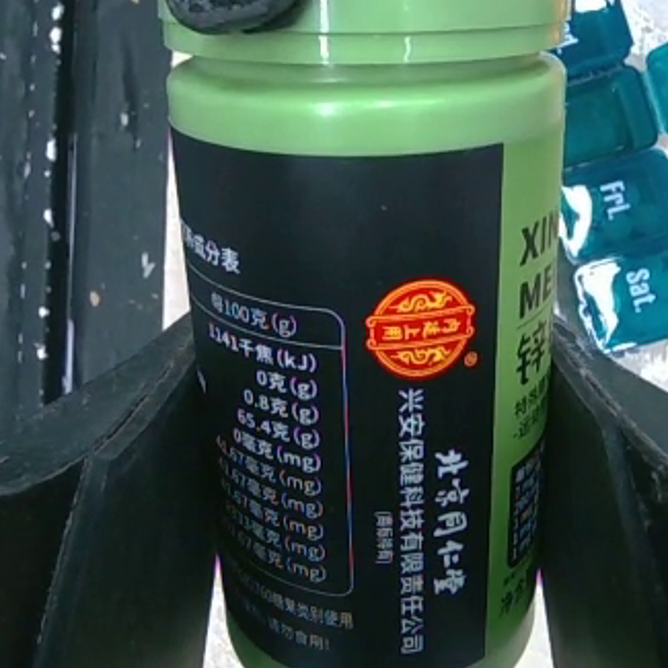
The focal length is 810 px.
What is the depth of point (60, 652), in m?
0.067
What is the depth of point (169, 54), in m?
0.290
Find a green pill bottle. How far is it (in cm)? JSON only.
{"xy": [366, 146], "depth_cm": 8.1}
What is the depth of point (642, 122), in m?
0.253
